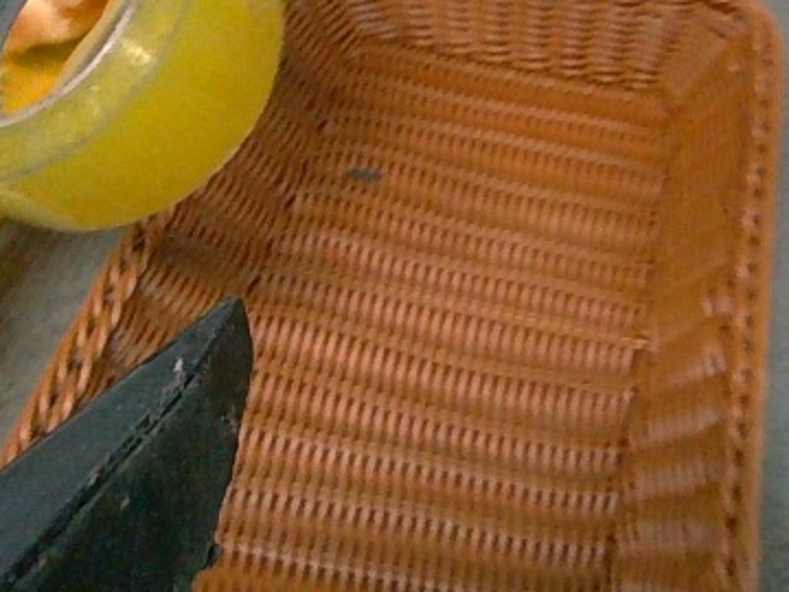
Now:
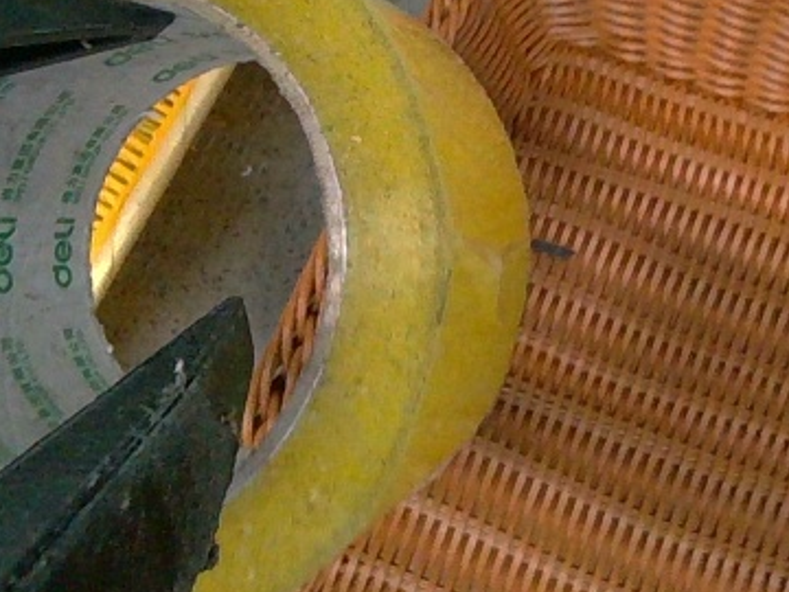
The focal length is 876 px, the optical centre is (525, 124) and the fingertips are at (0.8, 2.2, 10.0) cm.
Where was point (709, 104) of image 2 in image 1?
[484, 68]
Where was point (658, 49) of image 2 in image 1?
[442, 32]
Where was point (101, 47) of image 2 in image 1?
out of view
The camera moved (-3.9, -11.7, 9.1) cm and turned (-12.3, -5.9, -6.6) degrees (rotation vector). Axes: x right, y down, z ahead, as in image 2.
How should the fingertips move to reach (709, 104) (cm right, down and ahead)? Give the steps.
In image 1: (484, 68)
Lens distortion: small
With the camera's turn undone = (484, 68) rotated by (12.3, 5.9, 6.6) degrees = (593, -126)
Shift in y = -126 - 104 = -230 px
Pixels from centre = -126 - 124 = -250 px
Depth = (focal length * move down - pixels from centre * move ahead) / shift = (876 * (-11.7) - (-250) * 9.1) / (-230) = (-10249.2 - (-2275)) / (-230) = -7974.2 / (-230) = 34.7 cm
Right of the camera = (x - centre x) * depth / focal length = (709 - 525) * 34.7 / 876 = 7.3 cm
Down from the camera = (y - centre y) * depth / focal length = (104 - 124) * 34.7 / 876 = -0.8 cm
From the fingertips = (right, down, depth) - fingertips = (7.3, -0.8, 34.7) - (0.8, 2.2, 10.0) = (6.5, -3.0, 24.7) cm
If I closed now, would that point be between the fingertips? no
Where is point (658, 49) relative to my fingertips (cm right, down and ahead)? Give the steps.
In image 1: (442, 32)
Lens distortion: small
With the camera's turn undone = (442, 32) rotated by (12.3, 5.9, 6.6) degrees = (554, -169)
Shift in y = -169 - 49 = -218 px
Pixels from centre = -169 - 124 = -293 px
Depth = (focal length * move down - pixels from centre * move ahead) / shift = (876 * (-11.7) - (-293) * 9.1) / (-218) = (-10249.2 - (-2666.3)) / (-218) = -7582.9 / (-218) = 34.8 cm
Right of the camera = (x - centre x) * depth / focal length = (658 - 525) * 34.8 / 876 = 5.3 cm
Down from the camera = (y - centre y) * depth / focal length = (49 - 124) * 34.8 / 876 = -3.0 cm
From the fingertips = (right, down, depth) - fingertips = (5.3, -3.0, 34.8) - (0.8, 2.2, 10.0) = (4.5, -5.2, 24.8) cm
If I closed now, would that point be between the fingertips? no
